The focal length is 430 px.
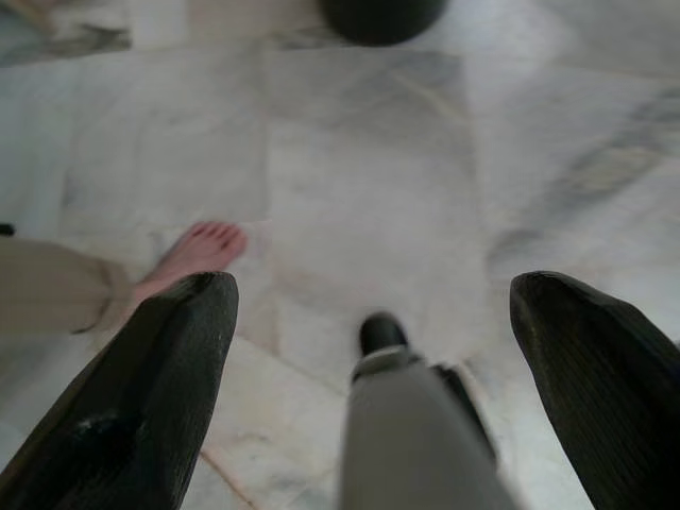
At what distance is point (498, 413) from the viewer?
0.617m

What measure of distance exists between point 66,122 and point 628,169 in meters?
0.995

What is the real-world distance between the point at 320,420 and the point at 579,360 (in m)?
0.614

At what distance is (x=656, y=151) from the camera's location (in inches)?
24.83

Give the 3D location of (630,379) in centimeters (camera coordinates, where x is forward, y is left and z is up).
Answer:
(6.3, -4.2, -1.7)

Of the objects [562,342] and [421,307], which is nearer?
[562,342]

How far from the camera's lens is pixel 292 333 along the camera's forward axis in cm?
65.7

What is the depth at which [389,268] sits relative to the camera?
64.6 centimetres

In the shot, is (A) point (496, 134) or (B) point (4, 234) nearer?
(A) point (496, 134)

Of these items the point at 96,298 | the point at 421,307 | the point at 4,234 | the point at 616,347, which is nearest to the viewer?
the point at 616,347

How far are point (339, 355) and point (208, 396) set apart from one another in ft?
1.877

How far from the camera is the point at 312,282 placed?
0.659 meters

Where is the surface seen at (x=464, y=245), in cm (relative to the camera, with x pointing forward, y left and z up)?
(63.6, -17.7, 2.1)

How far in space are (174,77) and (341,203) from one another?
43.1 cm

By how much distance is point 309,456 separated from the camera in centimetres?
64.2

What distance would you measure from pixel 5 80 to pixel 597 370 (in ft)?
3.730

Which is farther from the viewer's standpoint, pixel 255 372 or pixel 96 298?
pixel 255 372

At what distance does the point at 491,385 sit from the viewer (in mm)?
620

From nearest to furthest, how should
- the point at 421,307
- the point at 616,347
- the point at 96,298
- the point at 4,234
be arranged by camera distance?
the point at 616,347 < the point at 96,298 < the point at 421,307 < the point at 4,234

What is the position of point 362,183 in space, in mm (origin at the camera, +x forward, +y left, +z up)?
(662, -28, 117)

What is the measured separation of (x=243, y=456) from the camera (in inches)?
25.73

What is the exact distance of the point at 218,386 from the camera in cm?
9.5

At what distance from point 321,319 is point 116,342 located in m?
0.592
